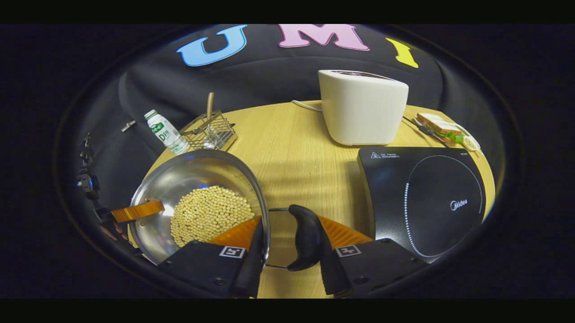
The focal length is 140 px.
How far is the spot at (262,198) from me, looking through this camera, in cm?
12.3 cm
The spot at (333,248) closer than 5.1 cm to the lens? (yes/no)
no
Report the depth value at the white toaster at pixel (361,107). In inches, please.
6.4 in
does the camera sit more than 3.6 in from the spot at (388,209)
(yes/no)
yes
